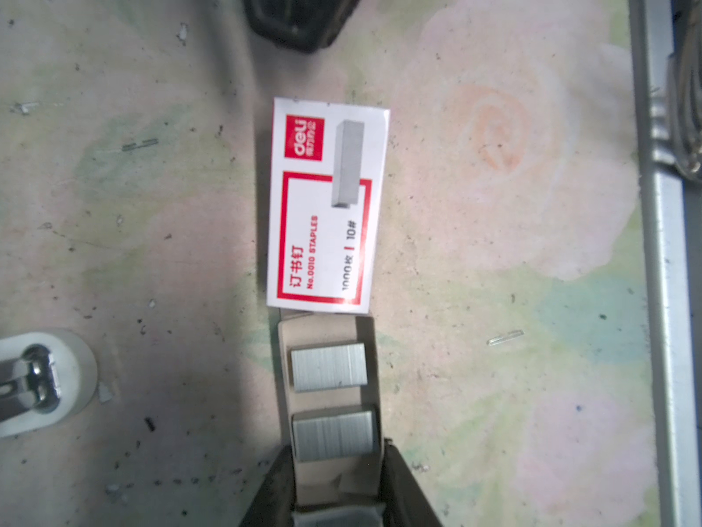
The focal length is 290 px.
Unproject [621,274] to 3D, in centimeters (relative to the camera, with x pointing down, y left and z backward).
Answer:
(0.4, -9.1, -10.4)

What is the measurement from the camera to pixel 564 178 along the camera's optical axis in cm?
10.5

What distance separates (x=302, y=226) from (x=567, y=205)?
3.50 inches

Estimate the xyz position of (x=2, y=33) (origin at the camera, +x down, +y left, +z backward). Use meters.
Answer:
(-0.070, 0.114, -0.097)

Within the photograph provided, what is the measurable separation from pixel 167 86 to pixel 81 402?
0.324 ft

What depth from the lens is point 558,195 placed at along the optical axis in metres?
0.105

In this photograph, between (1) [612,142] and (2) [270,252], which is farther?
(1) [612,142]

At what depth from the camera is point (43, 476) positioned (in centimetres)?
8.8

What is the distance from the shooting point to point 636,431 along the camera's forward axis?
0.330 ft

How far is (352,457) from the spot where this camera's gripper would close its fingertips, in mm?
11

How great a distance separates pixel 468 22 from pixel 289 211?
8.6 cm

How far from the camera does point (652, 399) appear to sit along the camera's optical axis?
0.102m

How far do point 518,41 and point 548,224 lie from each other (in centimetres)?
5.8

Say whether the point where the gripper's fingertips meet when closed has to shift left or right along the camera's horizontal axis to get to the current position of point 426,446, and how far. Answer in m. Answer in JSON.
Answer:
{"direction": "right", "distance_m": 0.031}

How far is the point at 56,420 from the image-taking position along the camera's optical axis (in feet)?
0.269

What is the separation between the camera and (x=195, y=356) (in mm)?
93

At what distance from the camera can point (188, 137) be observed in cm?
9.8

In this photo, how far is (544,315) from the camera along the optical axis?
10.1cm

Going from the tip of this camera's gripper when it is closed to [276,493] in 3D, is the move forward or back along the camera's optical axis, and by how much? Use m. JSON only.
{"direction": "back", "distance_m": 0.022}

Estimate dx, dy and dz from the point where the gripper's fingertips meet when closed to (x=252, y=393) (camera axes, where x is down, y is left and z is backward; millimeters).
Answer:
(-18, 27, -4)

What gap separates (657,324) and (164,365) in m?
0.166

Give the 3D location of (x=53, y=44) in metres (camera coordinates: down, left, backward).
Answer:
(-0.067, 0.098, -0.098)
